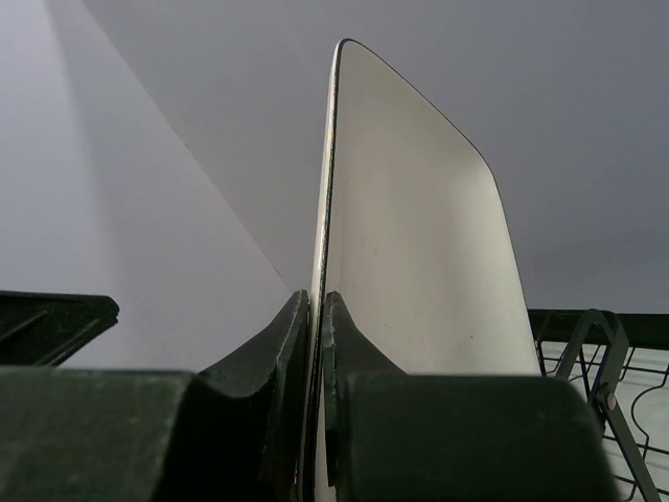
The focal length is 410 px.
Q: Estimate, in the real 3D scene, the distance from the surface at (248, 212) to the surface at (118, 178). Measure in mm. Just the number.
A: 252
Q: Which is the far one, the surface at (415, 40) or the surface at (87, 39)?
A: surface at (87, 39)
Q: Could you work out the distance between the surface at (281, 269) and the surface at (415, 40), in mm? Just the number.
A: 578
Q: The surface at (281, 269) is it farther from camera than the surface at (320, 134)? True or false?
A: true
